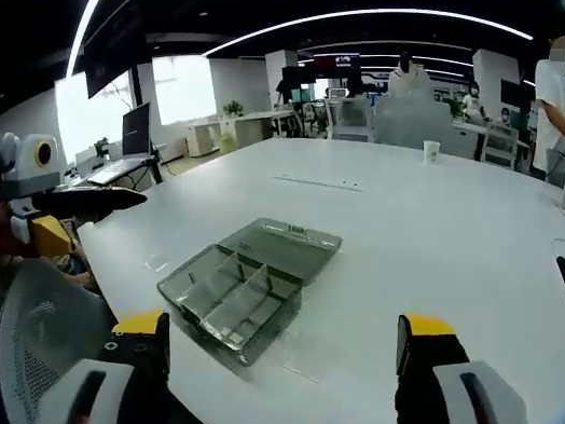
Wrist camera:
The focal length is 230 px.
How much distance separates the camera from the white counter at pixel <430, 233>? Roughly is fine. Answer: It's roughly 37 centimetres from the lens.
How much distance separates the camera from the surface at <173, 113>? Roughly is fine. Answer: It's roughly 434 centimetres from the lens.
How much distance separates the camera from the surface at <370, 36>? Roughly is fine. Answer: It's roughly 393 centimetres from the lens.
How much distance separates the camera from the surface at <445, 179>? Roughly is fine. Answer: It's roughly 60 centimetres from the lens.
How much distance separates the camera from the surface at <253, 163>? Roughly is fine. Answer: It's roughly 91 centimetres from the lens.
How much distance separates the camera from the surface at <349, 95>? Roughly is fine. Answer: It's roughly 214 centimetres from the lens.
